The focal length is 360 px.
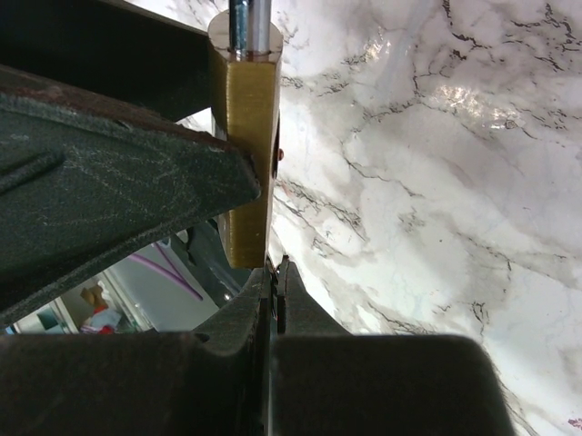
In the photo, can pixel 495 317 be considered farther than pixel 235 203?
Yes

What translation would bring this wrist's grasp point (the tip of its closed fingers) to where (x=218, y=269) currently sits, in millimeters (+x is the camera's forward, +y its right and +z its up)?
(277, -83, -39)

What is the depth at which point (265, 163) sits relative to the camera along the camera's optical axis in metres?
0.073

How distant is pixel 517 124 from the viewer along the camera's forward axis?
5.80 inches

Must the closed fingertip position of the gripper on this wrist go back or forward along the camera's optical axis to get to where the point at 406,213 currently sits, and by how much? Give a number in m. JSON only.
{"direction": "forward", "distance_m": 0.056}

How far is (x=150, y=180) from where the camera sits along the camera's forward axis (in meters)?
0.068

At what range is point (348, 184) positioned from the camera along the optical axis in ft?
0.748

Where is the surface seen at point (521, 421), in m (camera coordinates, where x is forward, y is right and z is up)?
(0.203, 0.131, -0.116)

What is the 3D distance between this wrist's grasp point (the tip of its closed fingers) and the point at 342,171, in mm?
101

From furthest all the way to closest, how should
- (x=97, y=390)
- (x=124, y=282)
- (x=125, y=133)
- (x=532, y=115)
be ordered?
(x=124, y=282), (x=532, y=115), (x=125, y=133), (x=97, y=390)

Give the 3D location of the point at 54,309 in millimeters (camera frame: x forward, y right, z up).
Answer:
(1978, -1340, -501)

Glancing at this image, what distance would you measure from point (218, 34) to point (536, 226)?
0.508 ft

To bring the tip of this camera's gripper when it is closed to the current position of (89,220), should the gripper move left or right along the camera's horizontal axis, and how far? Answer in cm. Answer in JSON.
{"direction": "left", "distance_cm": 3.5}

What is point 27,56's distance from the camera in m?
0.112

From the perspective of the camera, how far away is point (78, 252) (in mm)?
76

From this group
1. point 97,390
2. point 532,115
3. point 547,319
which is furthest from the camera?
point 547,319

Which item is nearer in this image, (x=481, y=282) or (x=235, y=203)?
(x=235, y=203)

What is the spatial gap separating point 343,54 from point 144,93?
4.58 inches

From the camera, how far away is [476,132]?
16.1cm

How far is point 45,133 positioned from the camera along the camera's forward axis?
6.0 cm

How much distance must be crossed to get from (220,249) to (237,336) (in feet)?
1.117

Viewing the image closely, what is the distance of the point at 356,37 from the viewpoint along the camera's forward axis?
0.607ft

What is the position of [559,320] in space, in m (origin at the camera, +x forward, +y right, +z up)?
(0.166, 0.125, -0.047)

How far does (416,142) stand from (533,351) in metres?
0.123

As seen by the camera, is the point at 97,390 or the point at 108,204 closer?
the point at 97,390

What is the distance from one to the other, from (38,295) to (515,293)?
19.4 centimetres

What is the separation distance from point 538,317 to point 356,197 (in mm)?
115
